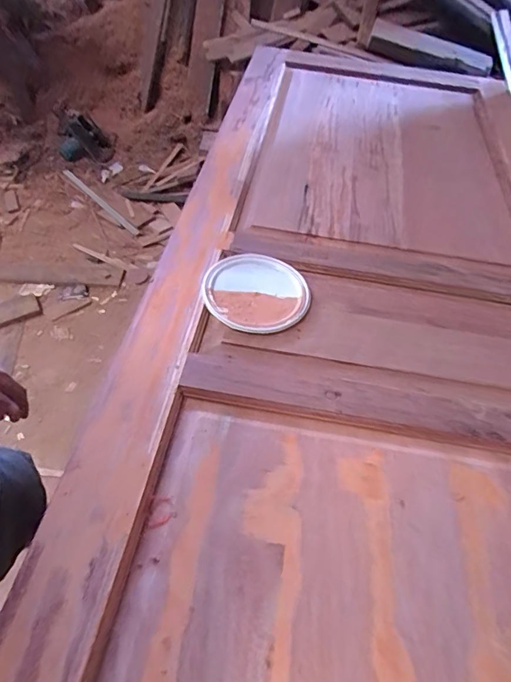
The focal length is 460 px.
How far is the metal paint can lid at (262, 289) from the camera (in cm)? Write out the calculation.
Endpoints: (201, 293), (311, 293)
Actual size ≈ 18.5 cm
Size in the image = 311 - 201 = 110 px
Distance = focal length × actual size / size in the image = 460 × 18.5 / 110 = 77.4 cm
